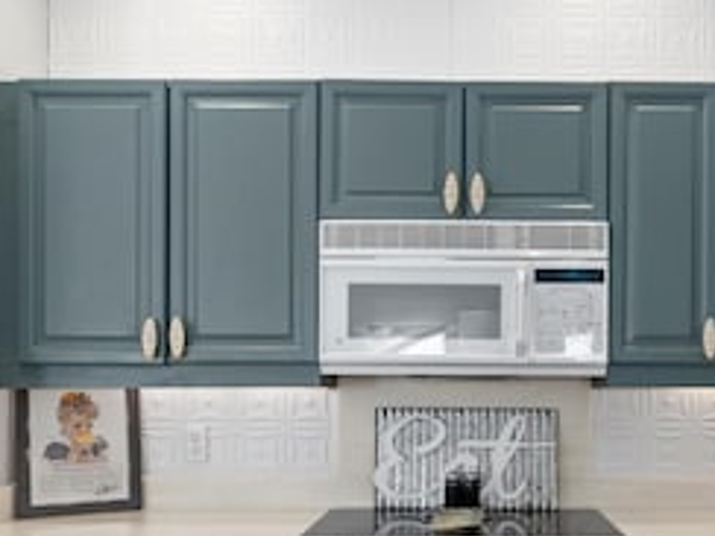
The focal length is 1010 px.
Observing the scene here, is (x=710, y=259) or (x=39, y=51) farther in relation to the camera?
(x=39, y=51)

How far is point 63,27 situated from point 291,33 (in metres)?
0.68

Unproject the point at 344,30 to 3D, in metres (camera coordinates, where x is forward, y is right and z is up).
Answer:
(3.22, -0.03, 0.71)

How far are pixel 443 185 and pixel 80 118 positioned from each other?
100 centimetres

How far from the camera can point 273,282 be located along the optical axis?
2.83 meters

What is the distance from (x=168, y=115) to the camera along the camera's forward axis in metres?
2.91

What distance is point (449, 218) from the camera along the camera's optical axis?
2800 mm

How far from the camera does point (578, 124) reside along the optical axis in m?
2.80

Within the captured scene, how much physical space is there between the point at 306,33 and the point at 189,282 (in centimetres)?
90

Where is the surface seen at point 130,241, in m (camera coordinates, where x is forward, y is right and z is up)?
(2.88, -0.61, 0.06)

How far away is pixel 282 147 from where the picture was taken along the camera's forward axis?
9.41 ft

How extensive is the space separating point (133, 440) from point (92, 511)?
9.5 inches

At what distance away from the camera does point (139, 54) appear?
327 centimetres

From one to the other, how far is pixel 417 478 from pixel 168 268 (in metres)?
0.95

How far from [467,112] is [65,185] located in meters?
1.11

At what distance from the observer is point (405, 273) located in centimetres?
274

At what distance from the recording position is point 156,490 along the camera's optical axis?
3.10 metres

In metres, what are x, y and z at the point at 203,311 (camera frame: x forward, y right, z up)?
(2.84, -0.41, -0.13)

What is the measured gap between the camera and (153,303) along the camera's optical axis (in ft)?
9.35
